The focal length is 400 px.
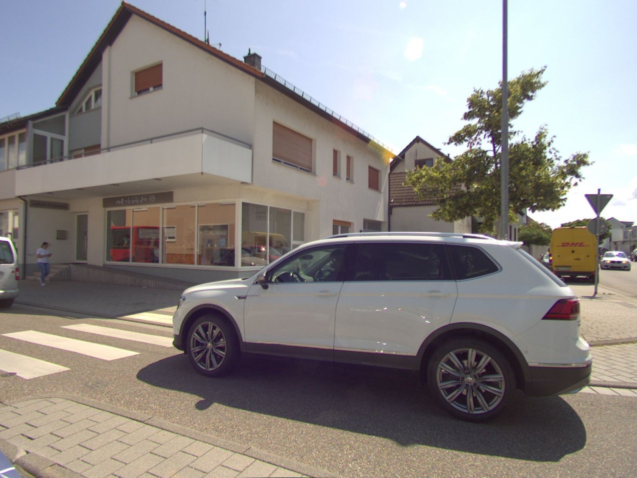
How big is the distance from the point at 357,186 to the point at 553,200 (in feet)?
42.0

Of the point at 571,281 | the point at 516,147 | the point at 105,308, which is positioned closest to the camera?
the point at 571,281

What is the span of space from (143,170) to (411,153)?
24649 millimetres

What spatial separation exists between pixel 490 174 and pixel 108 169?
37.7 ft

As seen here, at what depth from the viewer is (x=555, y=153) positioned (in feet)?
27.4

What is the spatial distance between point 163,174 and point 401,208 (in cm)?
1550

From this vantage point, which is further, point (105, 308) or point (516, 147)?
point (105, 308)

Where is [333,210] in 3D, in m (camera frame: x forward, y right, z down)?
(17.71, 0.62, -1.22)

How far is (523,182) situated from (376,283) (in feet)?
16.6

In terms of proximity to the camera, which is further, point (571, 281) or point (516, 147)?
point (516, 147)

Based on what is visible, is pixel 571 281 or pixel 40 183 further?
pixel 40 183

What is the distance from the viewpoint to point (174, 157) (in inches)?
444

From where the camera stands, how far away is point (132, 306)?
9.94 m

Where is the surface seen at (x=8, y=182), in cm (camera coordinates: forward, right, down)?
(1637, -1350, -241)

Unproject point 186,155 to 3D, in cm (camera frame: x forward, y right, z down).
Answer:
(1104, -376, -230)

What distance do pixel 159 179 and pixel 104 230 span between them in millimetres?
6453

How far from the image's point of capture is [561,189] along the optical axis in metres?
8.12

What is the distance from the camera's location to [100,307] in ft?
32.0

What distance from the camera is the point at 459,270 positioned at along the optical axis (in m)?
3.81

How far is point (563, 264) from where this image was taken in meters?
3.63

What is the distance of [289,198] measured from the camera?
15.7m

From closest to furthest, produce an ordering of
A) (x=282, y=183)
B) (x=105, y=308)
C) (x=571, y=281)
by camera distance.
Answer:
(x=571, y=281) < (x=105, y=308) < (x=282, y=183)

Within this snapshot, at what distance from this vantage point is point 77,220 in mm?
18206
